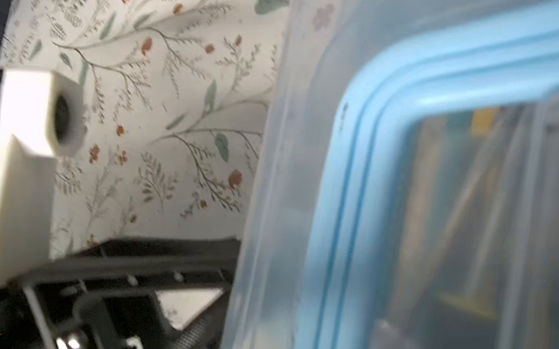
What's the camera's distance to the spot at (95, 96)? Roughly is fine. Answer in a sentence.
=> The camera is separated from the spot at (95, 96) by 40 centimeters.
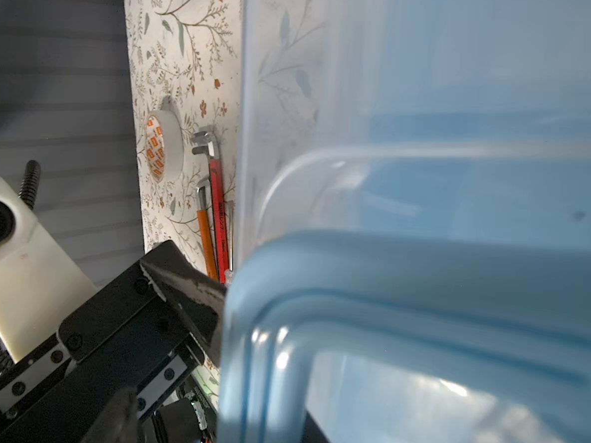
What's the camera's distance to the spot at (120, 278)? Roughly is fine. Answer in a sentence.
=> The camera is separated from the spot at (120, 278) by 16 centimeters.
